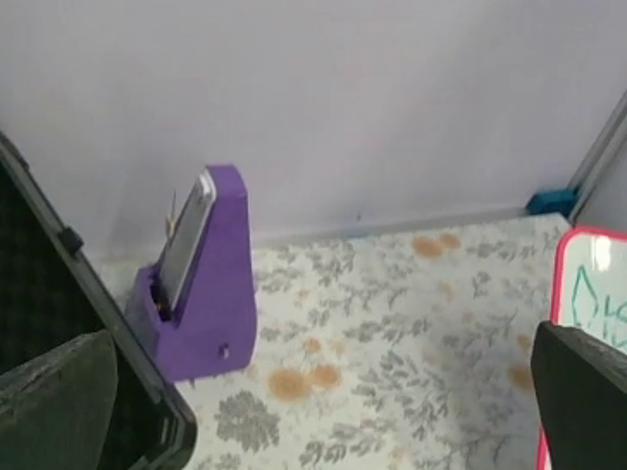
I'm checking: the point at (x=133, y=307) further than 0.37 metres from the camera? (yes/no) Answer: yes
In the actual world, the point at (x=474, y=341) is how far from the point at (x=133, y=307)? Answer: 0.368 metres
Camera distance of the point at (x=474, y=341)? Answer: 0.806 metres
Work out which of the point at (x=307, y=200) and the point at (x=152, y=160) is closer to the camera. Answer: the point at (x=152, y=160)
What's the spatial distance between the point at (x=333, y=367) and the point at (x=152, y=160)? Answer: 0.266 metres
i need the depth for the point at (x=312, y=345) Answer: 0.744 metres
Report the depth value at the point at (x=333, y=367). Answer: 0.728 metres
